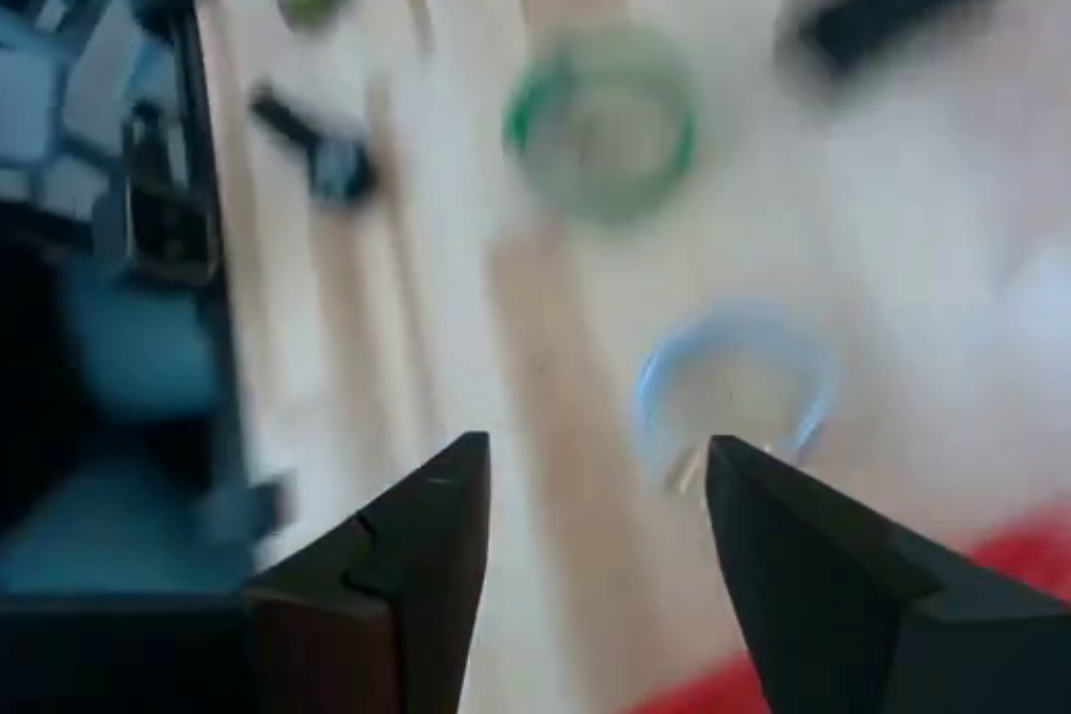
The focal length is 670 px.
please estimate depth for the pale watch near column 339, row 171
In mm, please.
Approximately 300 mm
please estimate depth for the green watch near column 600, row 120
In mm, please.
Approximately 270 mm
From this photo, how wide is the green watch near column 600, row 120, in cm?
Approximately 7.9 cm
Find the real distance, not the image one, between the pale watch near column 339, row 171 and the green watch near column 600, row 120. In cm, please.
Approximately 11.9 cm
